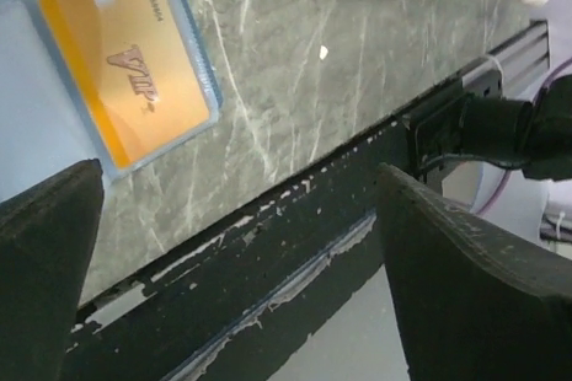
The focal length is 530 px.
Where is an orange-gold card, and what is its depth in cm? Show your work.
Position in the image: (106, 10)
Opposite edges: (74, 84), (183, 41)
Apparent span = √((183 − 74)² + (84 − 41)²) = 117 px
Real span ≈ 5.5 cm
Depth = focal length × real span ÷ apparent span = 530 × 5.5 ÷ 117 = 24.9 cm
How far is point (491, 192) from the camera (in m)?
0.621
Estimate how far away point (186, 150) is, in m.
0.299
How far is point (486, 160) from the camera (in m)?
0.508
